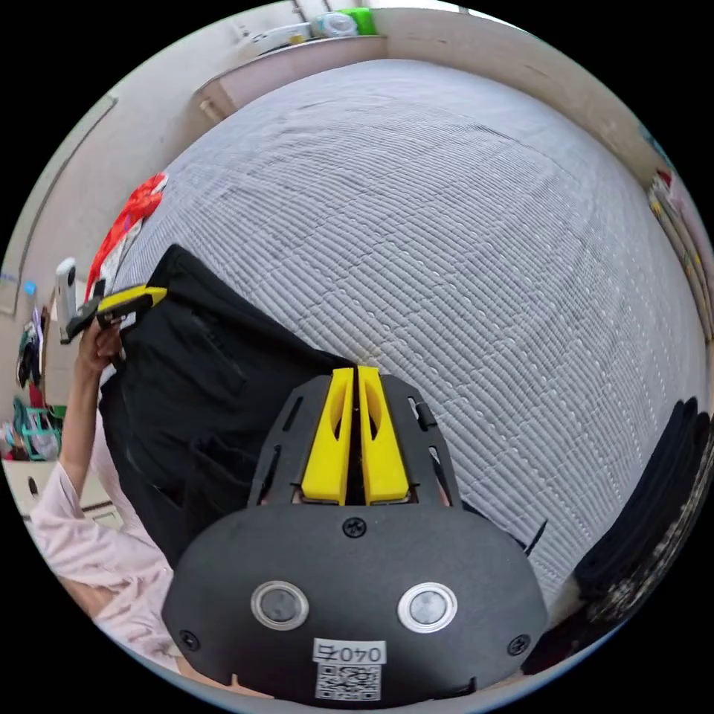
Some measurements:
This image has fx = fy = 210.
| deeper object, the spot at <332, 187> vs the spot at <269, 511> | the spot at <332, 187> |
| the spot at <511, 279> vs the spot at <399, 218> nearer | the spot at <511, 279> |
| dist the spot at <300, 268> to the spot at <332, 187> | 122 mm |
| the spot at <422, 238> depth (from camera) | 162 mm |
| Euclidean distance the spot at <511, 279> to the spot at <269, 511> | 218 mm |
